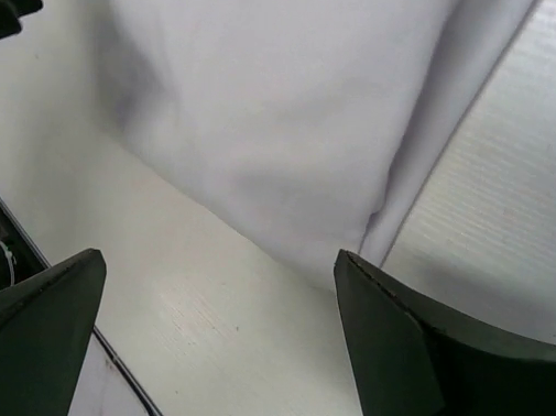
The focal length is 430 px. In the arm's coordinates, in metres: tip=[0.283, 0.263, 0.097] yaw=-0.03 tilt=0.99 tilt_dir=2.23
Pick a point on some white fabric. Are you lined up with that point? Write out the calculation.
White fabric: at (308, 73)
Where the gripper would land if lowered vertically: (345, 225)
Gap right in the picture ≈ -0.020 m
Gap up in the picture ≈ 0.071 m
Picture right, in the arm's axes = (cos(yaw), sin(yaw)) = (cos(-0.03), sin(-0.03)) = (1.000, -0.030)
Picture up, in the arm's axes = (-sin(yaw), cos(yaw)) = (0.030, 1.000)
Move = gap right × picture right + gap up × picture up = -0.020 × (1.000, -0.030) + 0.071 × (0.030, 1.000) = (-0.018, 0.072) m
Target = tip + move = (0.283, 0.263) + (-0.018, 0.072) = (0.265, 0.335) m
Distance to move = √((-0.018)² + 0.072²) = 0.074 m
Lined up (within 0.02 m)? 0.074 ≥ 0.02, so no
